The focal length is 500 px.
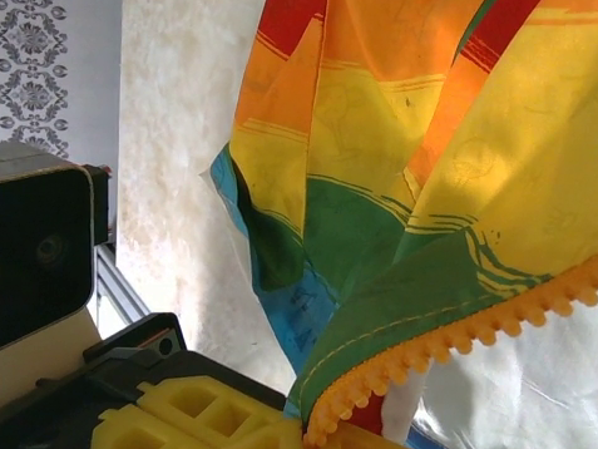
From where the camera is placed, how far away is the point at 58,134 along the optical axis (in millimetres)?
585

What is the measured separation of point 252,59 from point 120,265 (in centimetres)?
36.7

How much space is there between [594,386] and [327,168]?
0.15m

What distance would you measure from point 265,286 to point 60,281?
17.7cm

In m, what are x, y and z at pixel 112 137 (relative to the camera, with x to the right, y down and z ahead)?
(-0.232, -0.107, 0.621)

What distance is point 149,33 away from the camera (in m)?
0.45

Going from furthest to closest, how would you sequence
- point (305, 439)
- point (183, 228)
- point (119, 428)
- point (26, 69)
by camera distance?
point (26, 69) → point (183, 228) → point (119, 428) → point (305, 439)

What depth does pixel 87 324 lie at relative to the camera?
6.13 inches

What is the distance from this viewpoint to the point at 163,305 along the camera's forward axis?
1.582 feet

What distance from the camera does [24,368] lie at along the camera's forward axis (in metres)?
0.14

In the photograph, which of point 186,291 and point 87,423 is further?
point 186,291

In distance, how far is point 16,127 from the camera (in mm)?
559

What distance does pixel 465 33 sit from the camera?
17.7cm

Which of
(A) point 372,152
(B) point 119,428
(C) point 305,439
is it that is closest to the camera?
(C) point 305,439

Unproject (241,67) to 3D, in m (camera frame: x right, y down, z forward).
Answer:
(-0.038, -0.104, 0.335)

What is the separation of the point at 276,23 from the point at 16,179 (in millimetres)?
199

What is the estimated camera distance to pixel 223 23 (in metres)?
0.35

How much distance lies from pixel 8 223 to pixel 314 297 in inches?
7.39

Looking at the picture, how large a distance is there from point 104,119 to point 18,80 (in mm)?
98

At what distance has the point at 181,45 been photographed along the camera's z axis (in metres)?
0.41

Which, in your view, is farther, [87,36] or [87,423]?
[87,36]

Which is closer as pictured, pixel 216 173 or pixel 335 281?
pixel 335 281

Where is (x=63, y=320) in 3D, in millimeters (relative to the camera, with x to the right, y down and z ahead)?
(-66, 27, 137)
